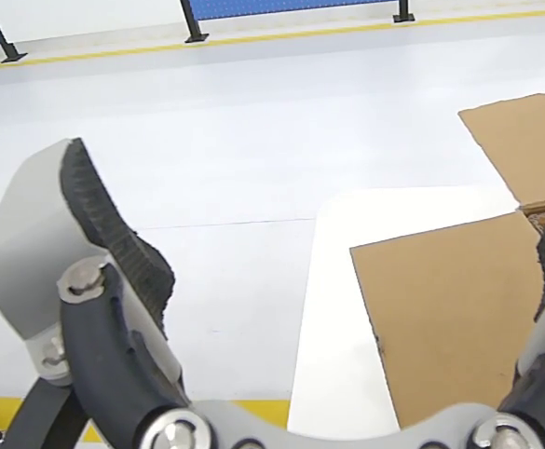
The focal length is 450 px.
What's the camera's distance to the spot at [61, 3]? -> 3.02 metres
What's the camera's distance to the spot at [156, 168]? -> 1.95 metres
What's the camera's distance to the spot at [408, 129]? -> 1.83 metres
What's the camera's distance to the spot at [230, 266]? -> 1.47 metres
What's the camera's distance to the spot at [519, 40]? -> 2.25 metres
